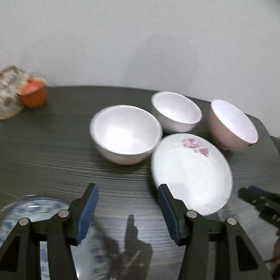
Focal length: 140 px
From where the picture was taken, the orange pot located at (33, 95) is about 0.274 m away.
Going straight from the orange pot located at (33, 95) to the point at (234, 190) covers 0.540 m.
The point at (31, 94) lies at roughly 0.269 m from the camera.
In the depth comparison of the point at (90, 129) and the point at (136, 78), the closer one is the point at (90, 129).
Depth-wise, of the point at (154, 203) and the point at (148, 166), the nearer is the point at (154, 203).
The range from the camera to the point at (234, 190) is 0.258 m.
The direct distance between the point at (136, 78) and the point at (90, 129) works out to 0.216 m.
